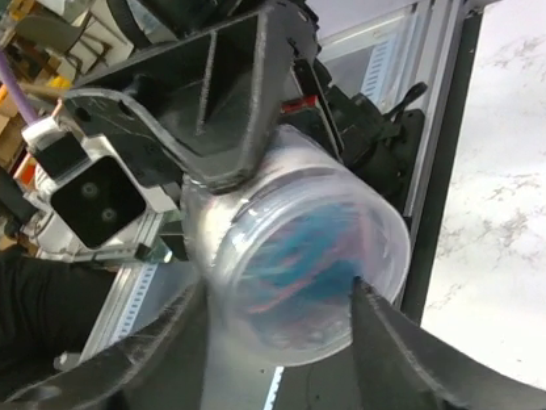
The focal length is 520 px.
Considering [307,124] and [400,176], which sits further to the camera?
[400,176]

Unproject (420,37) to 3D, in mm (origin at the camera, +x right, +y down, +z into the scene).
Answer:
(204, -230, 707)

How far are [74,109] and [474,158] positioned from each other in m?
0.441

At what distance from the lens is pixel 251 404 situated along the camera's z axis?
578 millimetres

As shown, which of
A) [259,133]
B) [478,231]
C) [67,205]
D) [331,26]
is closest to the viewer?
[259,133]

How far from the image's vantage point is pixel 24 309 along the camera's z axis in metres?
1.005

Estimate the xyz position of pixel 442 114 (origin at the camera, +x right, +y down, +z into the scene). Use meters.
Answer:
(0.204, -0.108, 0.613)

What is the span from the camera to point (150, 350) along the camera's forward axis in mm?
93

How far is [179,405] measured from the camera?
103 millimetres

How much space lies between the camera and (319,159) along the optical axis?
0.490 feet

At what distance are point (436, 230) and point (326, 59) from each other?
1.369 feet

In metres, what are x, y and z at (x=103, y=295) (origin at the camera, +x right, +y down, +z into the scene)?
(-0.336, 0.179, 1.019)

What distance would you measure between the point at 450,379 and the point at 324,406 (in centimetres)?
46.6

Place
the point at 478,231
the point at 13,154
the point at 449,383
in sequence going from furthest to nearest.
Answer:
the point at 13,154 → the point at 478,231 → the point at 449,383

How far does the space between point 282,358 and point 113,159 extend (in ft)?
0.548

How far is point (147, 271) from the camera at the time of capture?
90.3 centimetres

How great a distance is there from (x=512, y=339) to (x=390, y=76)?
40.9 cm

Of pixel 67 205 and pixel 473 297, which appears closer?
pixel 67 205

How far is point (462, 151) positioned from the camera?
1.841 feet

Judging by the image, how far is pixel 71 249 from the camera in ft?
3.500

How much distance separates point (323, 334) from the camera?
15.0cm

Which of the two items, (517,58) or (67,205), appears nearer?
(67,205)

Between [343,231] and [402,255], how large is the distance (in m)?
0.023
